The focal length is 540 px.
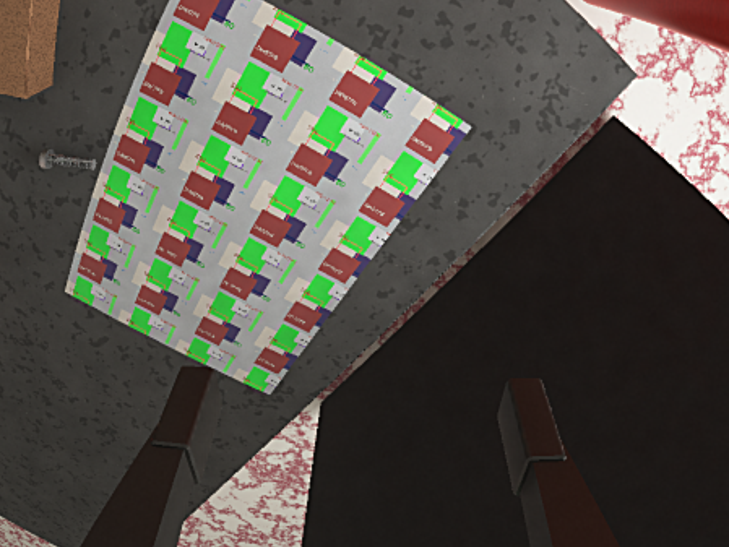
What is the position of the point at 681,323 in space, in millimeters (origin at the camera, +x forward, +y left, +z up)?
(590, -396, -61)

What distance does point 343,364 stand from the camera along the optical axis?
455mm

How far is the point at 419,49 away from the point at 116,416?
1.516 feet

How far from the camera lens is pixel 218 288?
1.365ft

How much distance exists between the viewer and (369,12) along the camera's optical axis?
299 mm

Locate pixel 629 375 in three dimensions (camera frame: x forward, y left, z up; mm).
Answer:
(622, -339, -129)

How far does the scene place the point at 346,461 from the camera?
1.134m

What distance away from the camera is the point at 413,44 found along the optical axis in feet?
1.014

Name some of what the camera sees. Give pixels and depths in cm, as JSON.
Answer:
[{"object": "bolt", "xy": [69, 161], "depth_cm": 34.7}]

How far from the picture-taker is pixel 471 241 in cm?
38.3

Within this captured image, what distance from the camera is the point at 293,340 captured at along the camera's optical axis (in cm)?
44.2

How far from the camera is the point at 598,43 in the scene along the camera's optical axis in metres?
0.298

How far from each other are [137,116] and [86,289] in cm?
17.1
